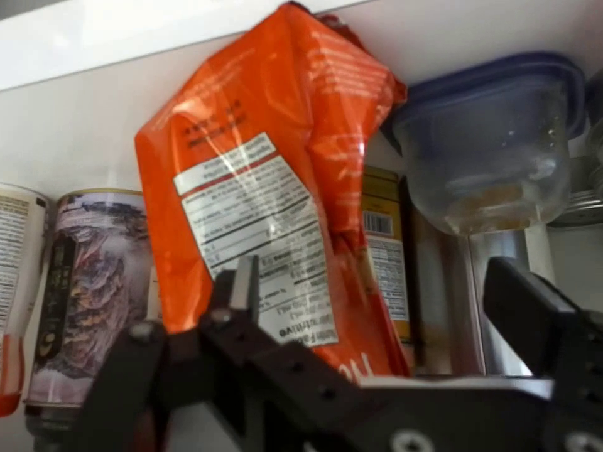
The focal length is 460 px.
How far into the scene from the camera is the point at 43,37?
0.19m

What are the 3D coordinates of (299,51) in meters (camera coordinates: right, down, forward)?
(-0.001, -0.056, 0.149)

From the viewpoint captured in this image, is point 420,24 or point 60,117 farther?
point 60,117

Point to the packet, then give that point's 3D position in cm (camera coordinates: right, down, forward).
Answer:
(284, 207), at (-0.6, -0.6, 15.8)

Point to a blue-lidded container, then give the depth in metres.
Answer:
[491,144], 0.183 metres

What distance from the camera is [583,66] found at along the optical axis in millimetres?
185

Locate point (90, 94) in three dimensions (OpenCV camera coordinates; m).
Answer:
(-0.092, -0.058, 0.198)

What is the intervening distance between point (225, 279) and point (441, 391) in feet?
0.25

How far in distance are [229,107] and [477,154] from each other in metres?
0.10

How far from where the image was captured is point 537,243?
0.788ft

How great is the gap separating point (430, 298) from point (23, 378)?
10.05 inches

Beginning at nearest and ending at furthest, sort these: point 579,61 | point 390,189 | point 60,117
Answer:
point 579,61 → point 60,117 → point 390,189

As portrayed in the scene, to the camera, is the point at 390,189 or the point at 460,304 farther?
the point at 390,189

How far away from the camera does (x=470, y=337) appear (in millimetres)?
232

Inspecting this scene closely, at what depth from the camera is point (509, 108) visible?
0.593ft

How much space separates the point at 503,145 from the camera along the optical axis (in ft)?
0.60

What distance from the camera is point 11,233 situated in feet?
0.94

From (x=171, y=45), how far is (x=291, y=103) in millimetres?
56

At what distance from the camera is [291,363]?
0.307 feet
